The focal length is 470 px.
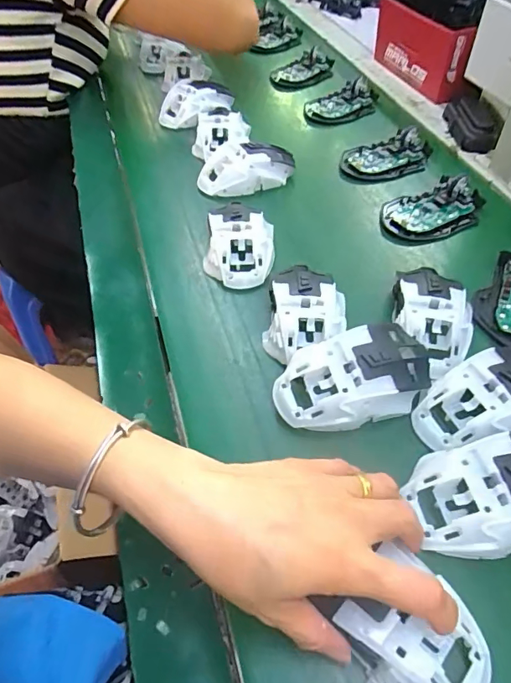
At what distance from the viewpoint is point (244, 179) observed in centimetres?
52.2

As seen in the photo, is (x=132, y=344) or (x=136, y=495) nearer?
(x=136, y=495)

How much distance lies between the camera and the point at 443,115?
25.17 inches

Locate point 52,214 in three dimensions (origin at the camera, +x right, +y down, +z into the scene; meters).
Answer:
(-0.316, -0.197, 0.726)

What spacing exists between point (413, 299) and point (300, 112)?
416 millimetres

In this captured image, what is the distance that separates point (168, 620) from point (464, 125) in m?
0.632

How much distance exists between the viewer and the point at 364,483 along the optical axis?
253 mm

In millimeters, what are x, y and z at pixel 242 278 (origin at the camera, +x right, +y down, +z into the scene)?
(-12, -57, 428)

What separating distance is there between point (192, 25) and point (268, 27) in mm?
176

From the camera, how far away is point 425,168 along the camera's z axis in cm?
56.9

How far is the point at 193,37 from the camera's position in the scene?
766mm

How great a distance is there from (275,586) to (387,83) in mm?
765

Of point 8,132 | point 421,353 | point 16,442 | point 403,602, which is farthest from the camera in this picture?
point 8,132

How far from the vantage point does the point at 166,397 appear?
364 mm

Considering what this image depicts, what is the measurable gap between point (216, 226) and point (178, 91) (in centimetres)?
30.9

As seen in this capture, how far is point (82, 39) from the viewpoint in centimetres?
67.4

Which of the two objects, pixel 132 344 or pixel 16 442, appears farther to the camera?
pixel 132 344

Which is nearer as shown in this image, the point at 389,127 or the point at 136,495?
the point at 136,495

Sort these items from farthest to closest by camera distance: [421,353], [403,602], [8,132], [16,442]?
[8,132]
[421,353]
[16,442]
[403,602]

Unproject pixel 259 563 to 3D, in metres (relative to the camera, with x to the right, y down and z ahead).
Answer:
(0.002, 0.099, 0.207)

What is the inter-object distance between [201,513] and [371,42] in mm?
863

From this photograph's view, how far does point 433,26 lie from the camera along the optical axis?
0.615 meters

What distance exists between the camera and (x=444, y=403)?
0.330 meters
